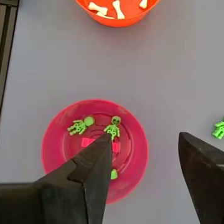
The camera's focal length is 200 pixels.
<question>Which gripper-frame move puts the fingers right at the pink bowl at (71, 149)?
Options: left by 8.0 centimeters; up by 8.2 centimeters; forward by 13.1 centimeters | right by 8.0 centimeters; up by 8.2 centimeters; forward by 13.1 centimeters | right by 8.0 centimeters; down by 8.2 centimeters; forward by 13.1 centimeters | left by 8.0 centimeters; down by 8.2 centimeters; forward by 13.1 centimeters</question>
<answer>left by 8.0 centimeters; down by 8.2 centimeters; forward by 13.1 centimeters</answer>
